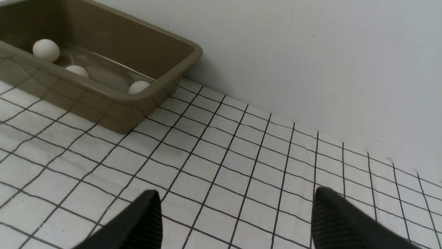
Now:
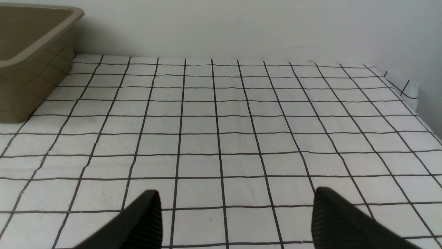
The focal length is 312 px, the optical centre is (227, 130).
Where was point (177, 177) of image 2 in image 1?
[231, 243]
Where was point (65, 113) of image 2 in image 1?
[158, 138]
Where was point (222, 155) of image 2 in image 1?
[275, 235]
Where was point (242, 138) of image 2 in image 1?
[298, 224]
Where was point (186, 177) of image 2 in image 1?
[238, 247]
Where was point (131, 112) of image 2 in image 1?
[210, 156]
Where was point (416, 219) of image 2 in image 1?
out of view
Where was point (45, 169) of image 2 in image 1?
[130, 190]
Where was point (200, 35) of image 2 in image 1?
[293, 99]
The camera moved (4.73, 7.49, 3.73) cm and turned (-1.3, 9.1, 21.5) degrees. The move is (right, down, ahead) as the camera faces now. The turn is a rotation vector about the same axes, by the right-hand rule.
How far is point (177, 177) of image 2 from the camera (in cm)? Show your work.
Match in image 1: (231, 243)
Lens distortion: small
Without the rotation = (231, 243) rotated by (1.3, -9.1, -21.5) degrees = (222, 235)
Disparity in y = 235 - 177 = 58 px
Pixels from centre = 235 - 130 = 105 px
Depth = (focal length * move down - pixels from centre * move ahead) / disparity = (312 * 7.49 - 105 * 3.73) / 58 = (2336.88 - 391.65) / 58 = 1945.23 / 58 = 33.5 cm
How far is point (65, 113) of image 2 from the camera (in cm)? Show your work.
Match in image 1: (158, 138)
Lens distortion: small
Without the rotation = (158, 138) rotated by (1.3, -9.1, -21.5) degrees = (112, 167)
Disparity in y = 167 - 113 = 54 px
Pixels from centre = 167 - 130 = 37 px
Depth = (focal length * move down - pixels from centre * move ahead) / disparity = (312 * 7.49 - 37 * 3.73) / 54 = (2336.88 - 138.01) / 54 = 2198.87 / 54 = 40.7 cm
